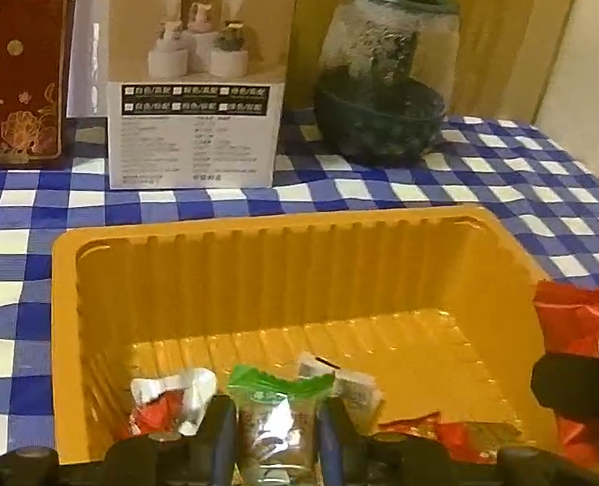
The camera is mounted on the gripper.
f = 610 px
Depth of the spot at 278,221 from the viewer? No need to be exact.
~35cm
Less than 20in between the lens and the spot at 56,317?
yes
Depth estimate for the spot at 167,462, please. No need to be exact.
~9cm
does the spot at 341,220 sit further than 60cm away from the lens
no
